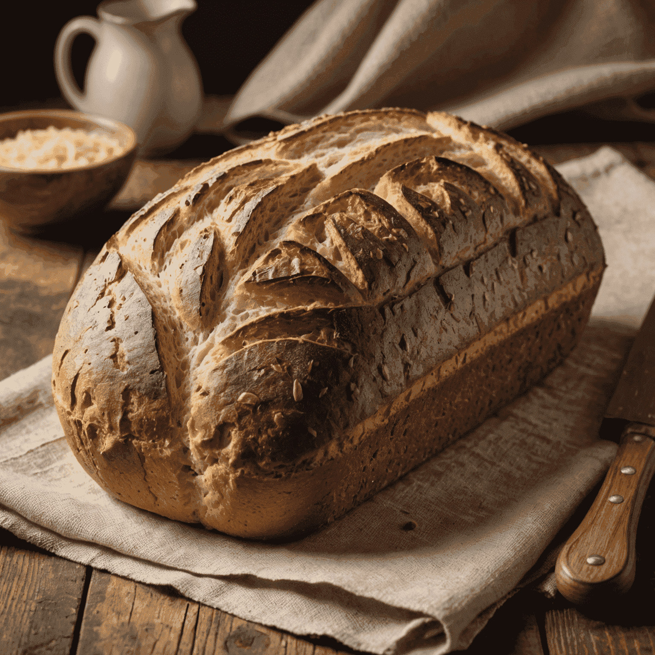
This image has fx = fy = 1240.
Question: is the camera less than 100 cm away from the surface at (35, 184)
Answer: Yes

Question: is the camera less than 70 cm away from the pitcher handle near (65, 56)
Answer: No

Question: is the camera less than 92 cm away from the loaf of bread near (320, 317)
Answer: Yes

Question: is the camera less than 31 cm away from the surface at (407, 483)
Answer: No

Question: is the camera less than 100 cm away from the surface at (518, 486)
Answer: Yes

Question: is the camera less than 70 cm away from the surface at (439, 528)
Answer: Yes

